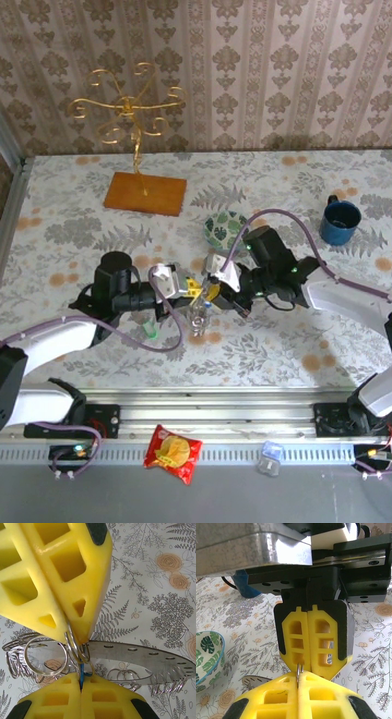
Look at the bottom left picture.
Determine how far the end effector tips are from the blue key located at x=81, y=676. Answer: Around 0.012 metres
